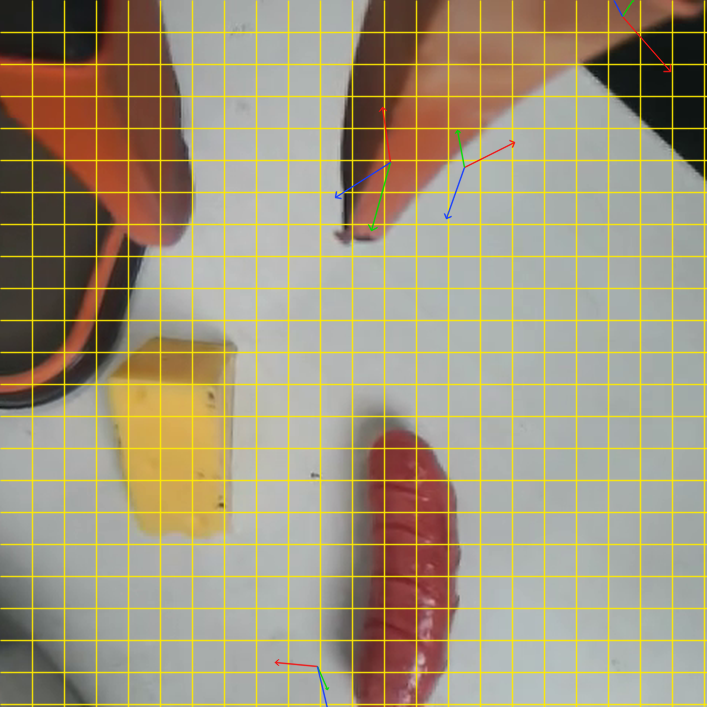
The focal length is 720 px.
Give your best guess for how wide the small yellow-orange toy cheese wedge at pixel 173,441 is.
I'd say 0.039 meters.
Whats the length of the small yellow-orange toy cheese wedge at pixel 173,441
It's about 0.069 meters long.
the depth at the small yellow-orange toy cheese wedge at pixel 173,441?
The camera is 0.234 meters from the small yellow-orange toy cheese wedge at pixel 173,441.
